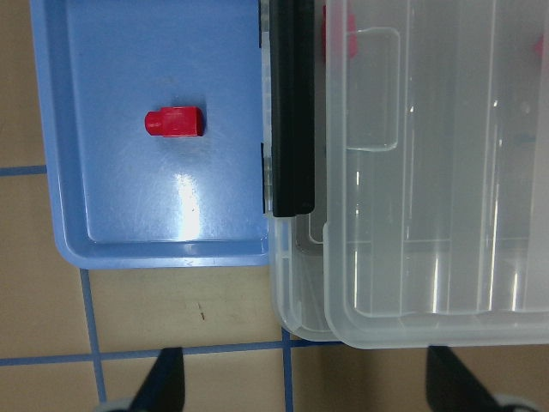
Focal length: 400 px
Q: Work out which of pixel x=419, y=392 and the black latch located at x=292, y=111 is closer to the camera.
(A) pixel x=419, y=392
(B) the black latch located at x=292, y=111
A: (B)
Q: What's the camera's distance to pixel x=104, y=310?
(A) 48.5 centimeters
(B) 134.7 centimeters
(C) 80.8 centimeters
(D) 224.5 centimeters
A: (A)
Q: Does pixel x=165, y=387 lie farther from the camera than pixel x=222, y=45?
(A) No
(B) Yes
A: (A)
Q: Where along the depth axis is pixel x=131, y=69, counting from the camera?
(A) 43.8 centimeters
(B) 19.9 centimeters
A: (A)
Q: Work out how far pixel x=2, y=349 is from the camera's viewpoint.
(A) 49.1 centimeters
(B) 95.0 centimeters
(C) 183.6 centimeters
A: (A)
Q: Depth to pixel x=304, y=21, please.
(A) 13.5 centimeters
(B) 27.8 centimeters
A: (B)
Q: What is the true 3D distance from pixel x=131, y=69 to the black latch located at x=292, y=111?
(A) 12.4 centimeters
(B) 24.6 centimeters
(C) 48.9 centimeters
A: (B)
